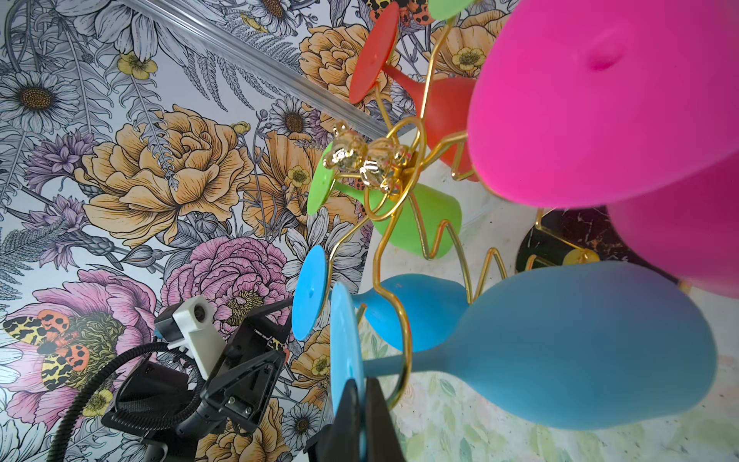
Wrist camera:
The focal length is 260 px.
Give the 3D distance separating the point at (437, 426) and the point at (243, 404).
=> about 32.3 cm
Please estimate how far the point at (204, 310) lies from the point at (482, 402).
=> about 39.7 cm
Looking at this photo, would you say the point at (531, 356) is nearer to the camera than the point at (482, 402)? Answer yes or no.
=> yes
